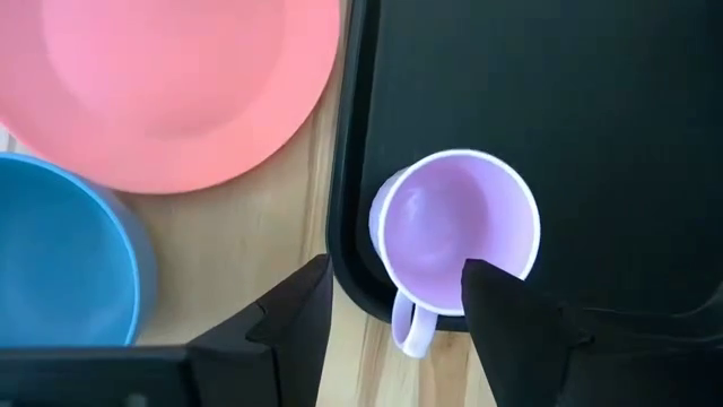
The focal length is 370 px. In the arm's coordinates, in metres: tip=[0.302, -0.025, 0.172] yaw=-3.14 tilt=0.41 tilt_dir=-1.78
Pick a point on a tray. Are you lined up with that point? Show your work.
Tray: at (571, 86)
Spot straight below the gripper: (358, 244)
Gap right in the image ≈ 0.169 m
Gap up in the image ≈ 0.126 m
Image right, in the arm's axes = (cos(yaw), sin(yaw)) = (cos(-3.14), sin(-3.14)) = (-1.000, -0.002)
Image up, in the arm's axes = (-sin(yaw), cos(yaw)) = (0.002, -1.000)
Move = gap right × image right + gap up × image up = 0.169 × (-1.000, -0.002) + 0.126 × (0.002, -1.000) = (-0.169, -0.126) m
New position = tip + move = (0.302, -0.025) + (-0.169, -0.126) = (0.133, -0.151) m
Distance to move = √((-0.169)² + (-0.126)²) = 0.211 m
Lined up (within 0.02 m)? 0.211 ≥ 0.02, so no
